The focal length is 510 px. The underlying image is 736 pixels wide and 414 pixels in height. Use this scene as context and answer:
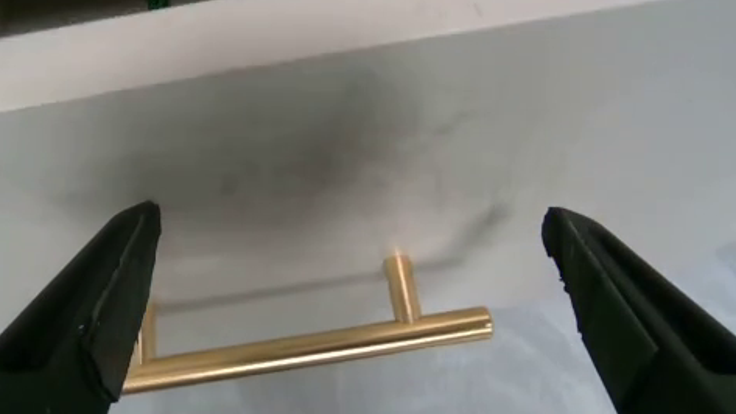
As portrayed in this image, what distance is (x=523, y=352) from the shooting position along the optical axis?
62.3 cm

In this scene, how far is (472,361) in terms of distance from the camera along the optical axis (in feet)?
2.028

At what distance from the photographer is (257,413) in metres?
0.600

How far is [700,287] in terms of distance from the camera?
654 mm

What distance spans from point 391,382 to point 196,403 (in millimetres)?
243

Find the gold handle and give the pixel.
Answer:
(307, 349)

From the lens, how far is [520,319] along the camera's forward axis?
0.638 metres

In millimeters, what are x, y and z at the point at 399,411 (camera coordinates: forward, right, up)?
(597, 37, -242)

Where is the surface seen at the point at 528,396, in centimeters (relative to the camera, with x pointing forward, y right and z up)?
(60.2, 18.5, -22.1)

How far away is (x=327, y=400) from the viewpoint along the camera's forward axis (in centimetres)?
60.3

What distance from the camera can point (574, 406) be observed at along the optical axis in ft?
1.957

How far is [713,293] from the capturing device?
65.1 cm
